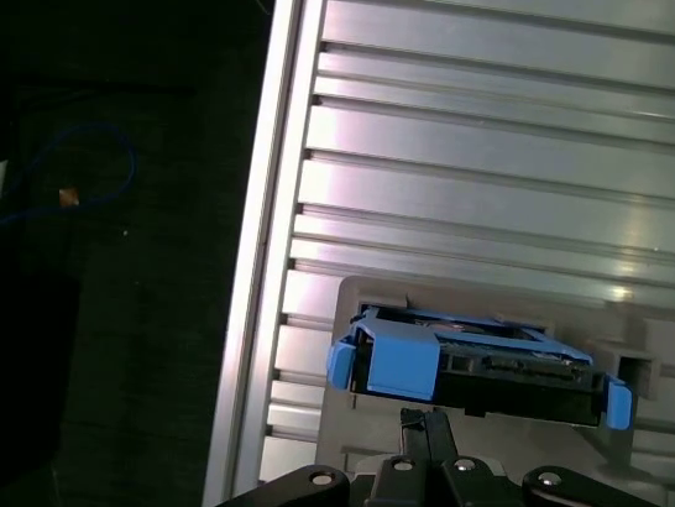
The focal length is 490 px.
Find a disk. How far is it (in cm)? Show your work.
Position in the image: (476, 362)
Edge pixels: (332, 345), (629, 389)
Apparent size = sqrt((629 - 332)**2 + (389 - 345)**2) = 300 px
Physical size ~ 11.5 cm
Distance = focal length * physical size / apparent size = 490 * 11.5 / 300 = 18.8 cm
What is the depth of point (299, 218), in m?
0.35
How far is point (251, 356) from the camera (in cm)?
34.9
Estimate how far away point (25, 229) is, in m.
1.16
